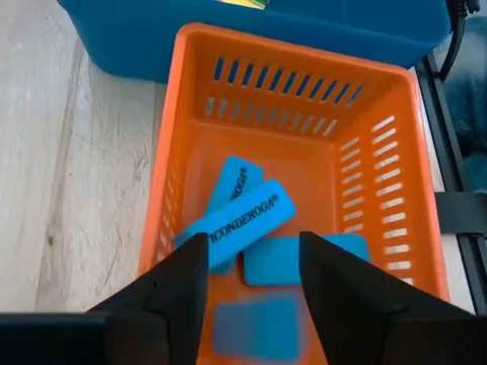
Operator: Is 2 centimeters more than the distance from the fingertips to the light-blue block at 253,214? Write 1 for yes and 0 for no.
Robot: 0
